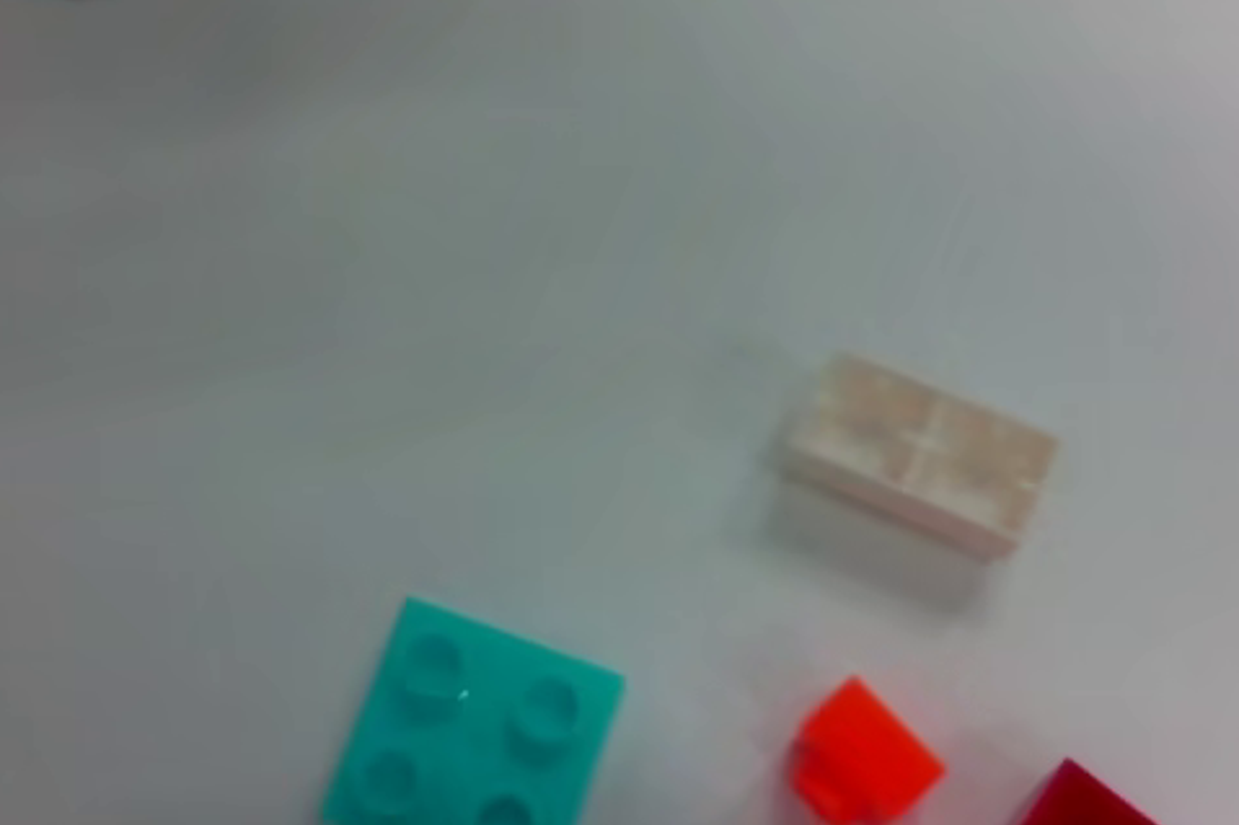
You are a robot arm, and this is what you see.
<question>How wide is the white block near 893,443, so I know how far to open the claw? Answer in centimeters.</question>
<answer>1.7 centimeters</answer>
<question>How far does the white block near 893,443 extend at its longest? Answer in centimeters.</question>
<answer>2.9 centimeters</answer>
